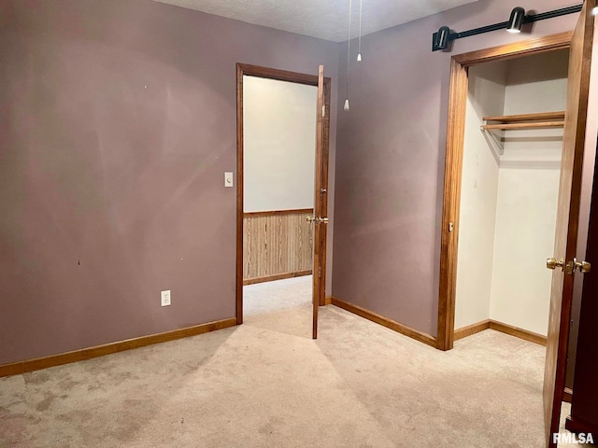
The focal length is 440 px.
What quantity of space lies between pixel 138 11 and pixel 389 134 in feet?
6.64

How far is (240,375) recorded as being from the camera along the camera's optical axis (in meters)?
2.81

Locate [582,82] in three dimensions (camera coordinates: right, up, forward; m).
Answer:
(1.14, 0.57, 1.77)

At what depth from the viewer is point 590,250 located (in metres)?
2.11

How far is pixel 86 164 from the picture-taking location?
2.88 meters

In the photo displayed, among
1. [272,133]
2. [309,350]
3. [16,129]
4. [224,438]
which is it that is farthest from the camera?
[272,133]

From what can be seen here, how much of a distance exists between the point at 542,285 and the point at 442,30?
2.03 m

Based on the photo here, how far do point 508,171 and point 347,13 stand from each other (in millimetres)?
1753

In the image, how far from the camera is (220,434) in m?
2.20

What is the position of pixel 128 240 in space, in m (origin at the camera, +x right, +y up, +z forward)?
(-1.19, -0.11, 3.10)

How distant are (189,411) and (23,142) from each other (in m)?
1.86

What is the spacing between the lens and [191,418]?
233 cm

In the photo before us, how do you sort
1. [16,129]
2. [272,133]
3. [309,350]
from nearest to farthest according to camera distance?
[16,129] → [309,350] → [272,133]

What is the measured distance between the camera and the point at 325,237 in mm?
4160

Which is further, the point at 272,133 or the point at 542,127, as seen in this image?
the point at 272,133

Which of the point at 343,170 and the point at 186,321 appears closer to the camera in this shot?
the point at 186,321

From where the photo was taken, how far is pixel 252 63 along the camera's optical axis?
351 centimetres

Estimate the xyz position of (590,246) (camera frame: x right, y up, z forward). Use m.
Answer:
(1.39, -0.11, 2.11)

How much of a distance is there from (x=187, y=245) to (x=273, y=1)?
1835 millimetres

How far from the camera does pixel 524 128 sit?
3.35m

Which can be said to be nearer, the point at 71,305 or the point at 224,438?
the point at 224,438

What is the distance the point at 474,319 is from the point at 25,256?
10.7 ft

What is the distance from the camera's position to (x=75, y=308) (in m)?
2.94
